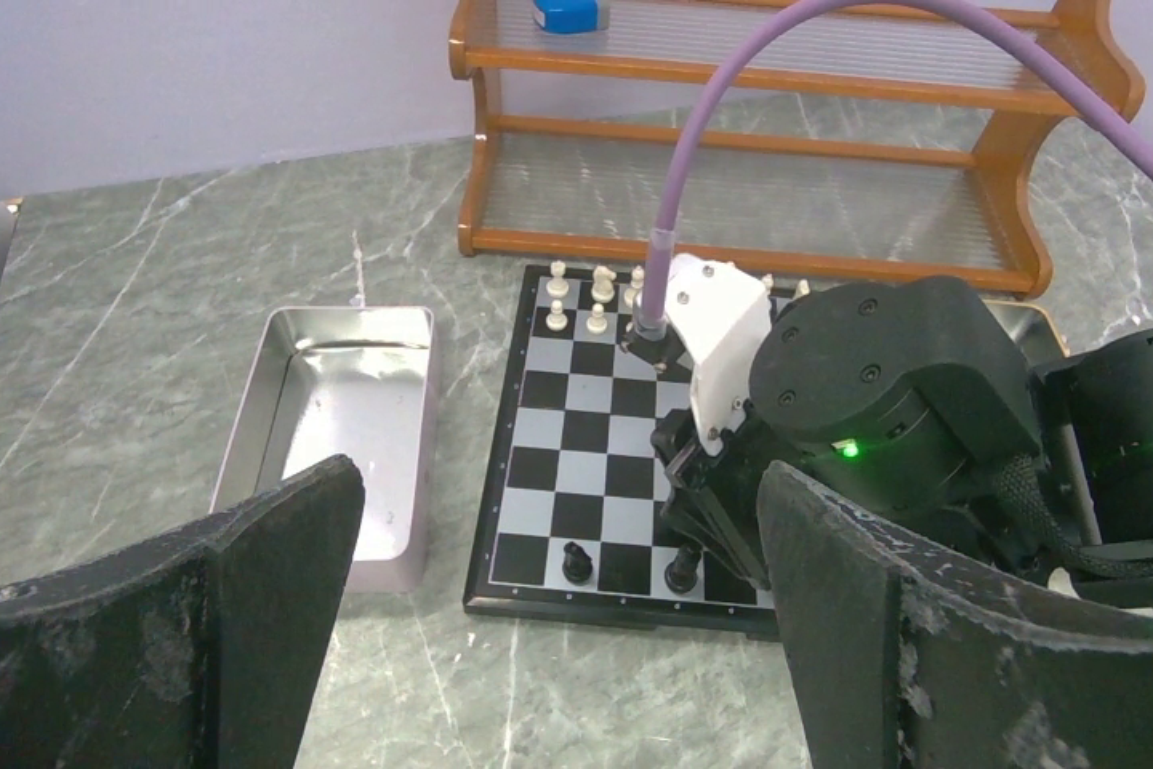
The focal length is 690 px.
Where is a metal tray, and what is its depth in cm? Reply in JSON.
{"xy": [340, 399], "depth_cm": 50.1}
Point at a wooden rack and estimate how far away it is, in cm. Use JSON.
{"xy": [878, 52], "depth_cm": 53.6}
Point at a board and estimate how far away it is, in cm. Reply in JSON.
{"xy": [575, 484], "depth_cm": 44.9}
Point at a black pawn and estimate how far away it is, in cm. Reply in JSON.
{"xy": [575, 556], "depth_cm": 40.2}
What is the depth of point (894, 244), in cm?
62.8
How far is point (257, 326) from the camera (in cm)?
53.7
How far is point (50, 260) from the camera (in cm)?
56.9
